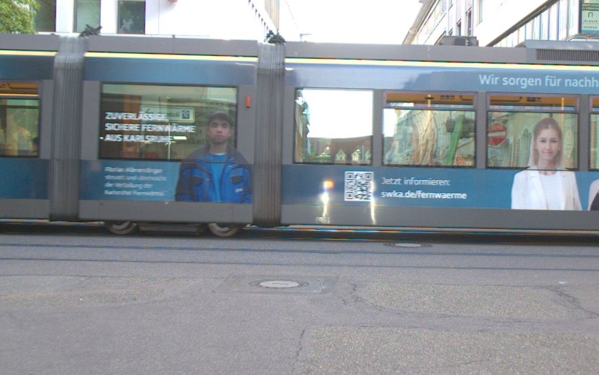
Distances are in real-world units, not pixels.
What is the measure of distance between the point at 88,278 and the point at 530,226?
24.3ft

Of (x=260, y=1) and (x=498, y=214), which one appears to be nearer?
(x=498, y=214)

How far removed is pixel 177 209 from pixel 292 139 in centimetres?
226

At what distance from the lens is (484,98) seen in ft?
43.3

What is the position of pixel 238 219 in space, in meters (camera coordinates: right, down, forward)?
(-1.03, 0.52, 13.53)

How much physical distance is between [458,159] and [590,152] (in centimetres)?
229

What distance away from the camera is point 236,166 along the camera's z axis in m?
13.5

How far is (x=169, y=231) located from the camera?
13.8 meters

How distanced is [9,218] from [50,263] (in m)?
3.07

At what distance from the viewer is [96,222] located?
1389cm

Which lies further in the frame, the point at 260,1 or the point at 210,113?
the point at 260,1

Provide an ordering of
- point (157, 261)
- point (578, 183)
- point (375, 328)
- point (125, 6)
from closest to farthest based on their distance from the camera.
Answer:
point (375, 328) → point (157, 261) → point (578, 183) → point (125, 6)

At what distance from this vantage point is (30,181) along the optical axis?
13.7 metres

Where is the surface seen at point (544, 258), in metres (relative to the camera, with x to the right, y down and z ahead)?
(3.83, 1.06, 12.06)

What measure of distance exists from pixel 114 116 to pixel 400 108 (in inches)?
191

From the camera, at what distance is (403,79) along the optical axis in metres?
13.4

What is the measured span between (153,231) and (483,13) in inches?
1280

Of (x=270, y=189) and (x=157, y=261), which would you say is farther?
(x=270, y=189)

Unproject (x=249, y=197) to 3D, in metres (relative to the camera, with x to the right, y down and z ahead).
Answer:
(-0.84, 0.16, 13.51)

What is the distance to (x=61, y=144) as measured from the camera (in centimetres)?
1366

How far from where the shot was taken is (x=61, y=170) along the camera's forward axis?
1366 centimetres

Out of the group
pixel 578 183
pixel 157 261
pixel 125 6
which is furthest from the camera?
pixel 125 6

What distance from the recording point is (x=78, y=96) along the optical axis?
13.7 meters
